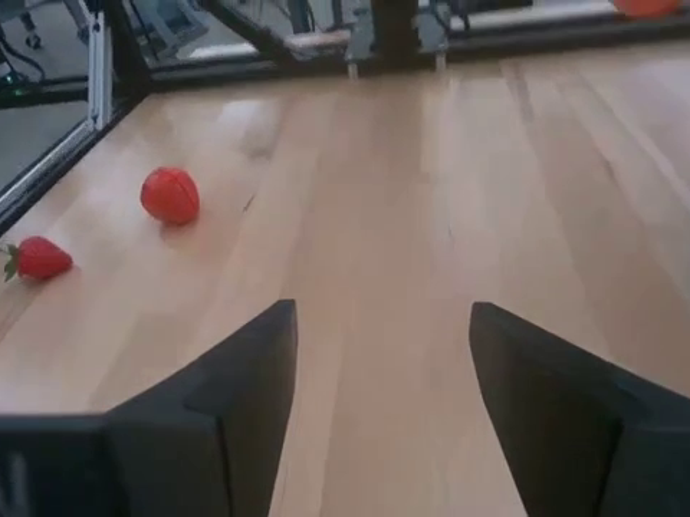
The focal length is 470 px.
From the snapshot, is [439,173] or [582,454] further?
[439,173]

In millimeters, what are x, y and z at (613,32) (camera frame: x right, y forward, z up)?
(317, 550, 268)

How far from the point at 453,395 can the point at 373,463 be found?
0.054 meters

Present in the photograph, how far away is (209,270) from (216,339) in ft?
0.225

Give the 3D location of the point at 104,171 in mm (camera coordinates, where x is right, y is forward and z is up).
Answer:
(-259, 494, 94)

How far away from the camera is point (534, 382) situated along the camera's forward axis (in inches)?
3.13

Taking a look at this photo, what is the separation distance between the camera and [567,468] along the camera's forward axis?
0.071 m

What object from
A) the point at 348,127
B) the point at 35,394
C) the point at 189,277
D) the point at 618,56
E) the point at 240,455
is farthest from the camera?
the point at 618,56

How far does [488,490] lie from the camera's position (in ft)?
0.660

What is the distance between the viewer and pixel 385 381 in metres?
0.249

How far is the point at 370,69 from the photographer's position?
0.598 meters

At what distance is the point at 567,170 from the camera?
0.374 metres

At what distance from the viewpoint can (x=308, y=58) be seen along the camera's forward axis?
0.610 metres

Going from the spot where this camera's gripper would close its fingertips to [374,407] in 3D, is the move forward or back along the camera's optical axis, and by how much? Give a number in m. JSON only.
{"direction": "forward", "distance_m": 0.129}

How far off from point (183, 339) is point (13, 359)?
0.116m

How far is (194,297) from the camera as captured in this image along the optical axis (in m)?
0.320

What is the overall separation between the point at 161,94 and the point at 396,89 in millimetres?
345

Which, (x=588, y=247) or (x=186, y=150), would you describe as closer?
(x=588, y=247)

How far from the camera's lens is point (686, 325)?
250 millimetres

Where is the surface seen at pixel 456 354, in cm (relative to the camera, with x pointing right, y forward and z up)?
(6.1, 25.6, -5.2)

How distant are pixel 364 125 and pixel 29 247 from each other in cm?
32.3

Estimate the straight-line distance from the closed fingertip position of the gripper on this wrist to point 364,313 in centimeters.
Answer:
18.0

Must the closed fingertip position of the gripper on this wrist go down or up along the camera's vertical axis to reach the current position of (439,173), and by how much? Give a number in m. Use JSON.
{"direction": "up", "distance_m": 0.091}

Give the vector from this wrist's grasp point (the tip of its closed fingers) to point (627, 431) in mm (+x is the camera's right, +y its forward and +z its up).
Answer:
(27, -51, -4)

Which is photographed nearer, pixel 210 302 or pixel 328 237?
pixel 210 302

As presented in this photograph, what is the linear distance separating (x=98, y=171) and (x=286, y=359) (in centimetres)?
49.1

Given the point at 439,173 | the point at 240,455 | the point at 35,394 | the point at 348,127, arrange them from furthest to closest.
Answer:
the point at 348,127, the point at 439,173, the point at 35,394, the point at 240,455
